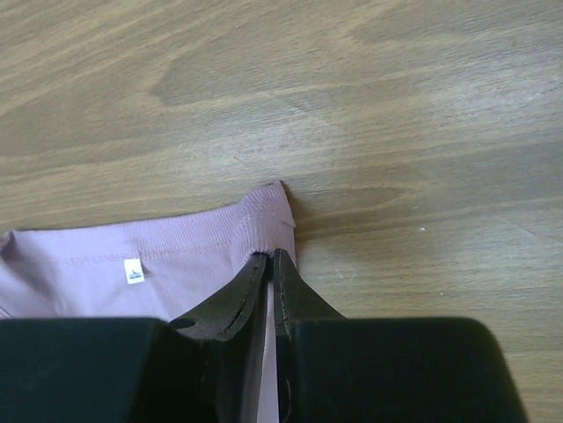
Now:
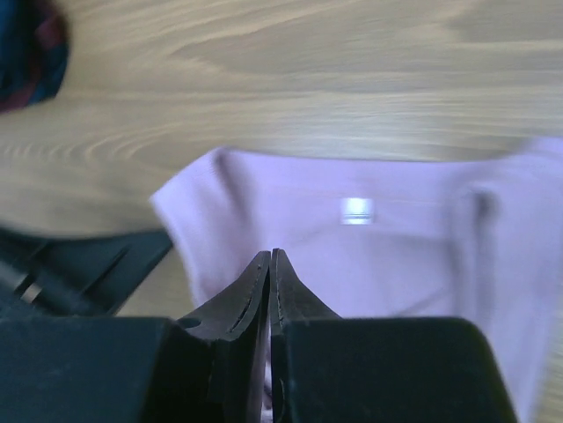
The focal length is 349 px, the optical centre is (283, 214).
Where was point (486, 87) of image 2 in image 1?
[196, 142]
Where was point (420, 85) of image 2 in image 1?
[148, 148]
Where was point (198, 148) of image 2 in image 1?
out of view
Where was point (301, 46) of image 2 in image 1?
[45, 125]
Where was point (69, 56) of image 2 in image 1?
out of view
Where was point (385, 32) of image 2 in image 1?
[107, 103]
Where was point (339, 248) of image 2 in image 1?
[137, 303]
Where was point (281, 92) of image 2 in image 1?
[44, 170]
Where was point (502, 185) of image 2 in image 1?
[234, 224]
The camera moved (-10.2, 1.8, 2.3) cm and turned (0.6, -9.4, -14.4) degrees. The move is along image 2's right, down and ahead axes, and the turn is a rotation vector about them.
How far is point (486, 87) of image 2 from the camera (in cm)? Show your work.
Same point in image 1: (196, 142)
Lens distortion: small
With the camera's turn undone = (196, 142) rotated by (-0.6, 9.4, 14.4) degrees = (274, 136)
Shift in x = 274 - 486 = -212 px
Pixels from centre = 274 - 283 = -9 px
Depth = (focal length * move right - pixels from centre * move ahead) / shift = (349 * (-10.2) - (-9) * 2.3) / (-212) = (-3559.8 - (-20.7)) / (-212) = -3539.1 / (-212) = 16.7 cm
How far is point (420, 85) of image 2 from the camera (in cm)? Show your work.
Same point in image 1: (148, 148)
Lens distortion: small
With the camera's turn undone = (148, 148) rotated by (-0.6, 9.4, 14.4) degrees = (229, 131)
Shift in x = 229 - 420 = -191 px
Pixels from centre = 229 - 283 = -54 px
Depth = (focal length * move right - pixels from centre * move ahead) / shift = (349 * (-10.2) - (-54) * 2.3) / (-191) = (-3559.8 - (-124.2)) / (-191) = -3435.6 / (-191) = 18.0 cm
